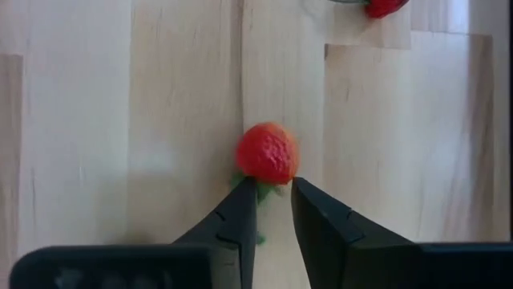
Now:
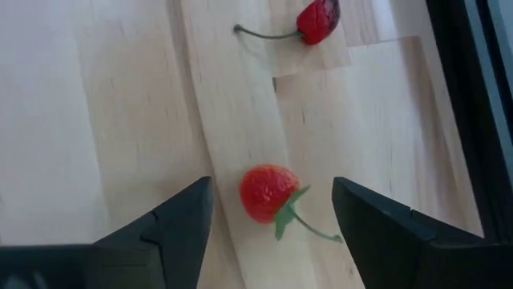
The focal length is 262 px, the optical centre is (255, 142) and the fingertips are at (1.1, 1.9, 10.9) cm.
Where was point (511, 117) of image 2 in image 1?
out of view
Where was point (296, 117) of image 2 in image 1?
[339, 90]
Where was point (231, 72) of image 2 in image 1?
[283, 28]
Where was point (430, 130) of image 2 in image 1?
[479, 141]
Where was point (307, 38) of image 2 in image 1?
[371, 7]
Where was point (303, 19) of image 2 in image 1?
out of view
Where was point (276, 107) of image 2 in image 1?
[322, 74]
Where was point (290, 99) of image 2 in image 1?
[338, 70]
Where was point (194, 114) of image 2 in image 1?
[236, 62]
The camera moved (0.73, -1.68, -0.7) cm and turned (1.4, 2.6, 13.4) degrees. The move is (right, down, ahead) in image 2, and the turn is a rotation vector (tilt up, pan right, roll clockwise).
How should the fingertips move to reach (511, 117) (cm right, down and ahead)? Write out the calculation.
In image 1: out of view, so can't triangulate
Estimated depth ≈ 12.8 cm
Right of the camera ≈ 12.7 cm
Down from the camera ≈ -1.2 cm
From the fingertips = (right, down, depth) - fingertips = (12.7, -1.2, 12.8) - (1.1, 1.9, 10.9) = (11.6, -3.1, 1.9) cm
Between the fingers? no
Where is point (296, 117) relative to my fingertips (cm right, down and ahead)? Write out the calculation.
In image 1: (339, 90)
Lens distortion: small
Corrected for the turn = (339, 90) rotated by (-1.4, -2.6, -13.4) degrees = (313, 81)
Parallax in y = 81 - 117 = -36 px
Pixels from centre = 81 - 142 = -61 px
Depth = (focal length * move down - pixels from centre * move ahead) / parallax = (262 * (-1.68) - (-61) * (-0.7)) / (-36) = (-440.16 - 42.7) / (-36) = -482.86 / (-36) = 13.4 cm
Right of the camera = (x - centre x) * depth / focal length = (296 - 255) * 13.4 / 262 = 2.1 cm
Down from the camera = (y - centre y) * depth / focal length = (117 - 142) * 13.4 / 262 = -1.3 cm
From the fingertips = (right, down, depth) - fingertips = (2.1, -1.3, 13.4) - (1.1, 1.9, 10.9) = (1.0, -3.2, 2.5) cm
Between the fingers? no
